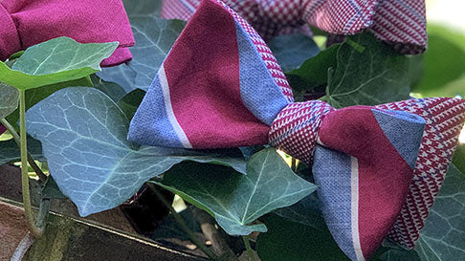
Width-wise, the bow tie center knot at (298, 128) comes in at two centimetres.
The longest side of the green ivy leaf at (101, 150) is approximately eight centimetres.
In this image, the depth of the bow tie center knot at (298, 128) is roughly forty-eight centimetres.
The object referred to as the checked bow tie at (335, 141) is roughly eleven centimetres long.
